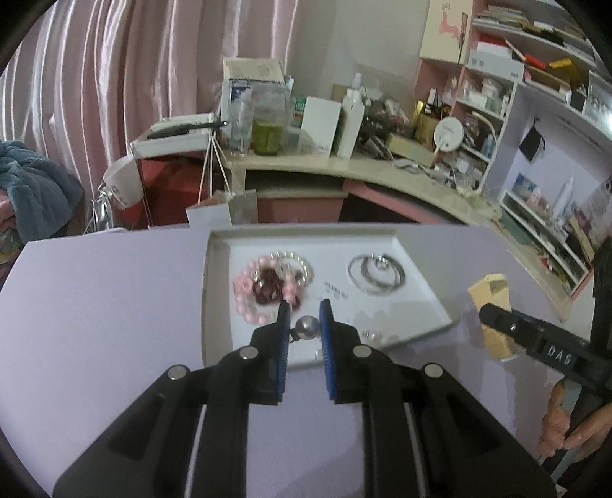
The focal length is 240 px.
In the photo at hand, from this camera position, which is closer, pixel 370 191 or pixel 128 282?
pixel 128 282

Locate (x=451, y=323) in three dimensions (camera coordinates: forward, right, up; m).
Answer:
(0.246, 0.185, -0.092)

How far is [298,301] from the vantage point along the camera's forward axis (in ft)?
0.87

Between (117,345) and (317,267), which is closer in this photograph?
(117,345)

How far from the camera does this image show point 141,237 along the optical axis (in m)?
0.29

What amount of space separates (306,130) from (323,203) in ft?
0.80

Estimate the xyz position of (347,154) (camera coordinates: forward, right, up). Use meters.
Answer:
(0.747, 0.146, 0.326)

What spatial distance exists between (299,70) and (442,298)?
955mm

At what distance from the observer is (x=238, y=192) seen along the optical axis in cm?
60.3

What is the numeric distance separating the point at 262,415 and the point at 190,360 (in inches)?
3.35

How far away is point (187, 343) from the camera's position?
0.20 meters

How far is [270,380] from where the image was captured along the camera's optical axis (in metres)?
0.06

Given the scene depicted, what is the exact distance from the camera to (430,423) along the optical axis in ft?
0.14

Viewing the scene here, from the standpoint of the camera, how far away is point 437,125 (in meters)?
0.83

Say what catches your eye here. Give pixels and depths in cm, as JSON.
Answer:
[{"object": "pink beads", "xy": [249, 290], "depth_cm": 25.4}, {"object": "silver ball earring", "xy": [308, 328], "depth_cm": 11.5}]

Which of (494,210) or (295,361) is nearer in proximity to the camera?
(295,361)

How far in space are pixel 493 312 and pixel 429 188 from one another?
691 mm

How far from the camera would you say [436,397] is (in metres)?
0.05
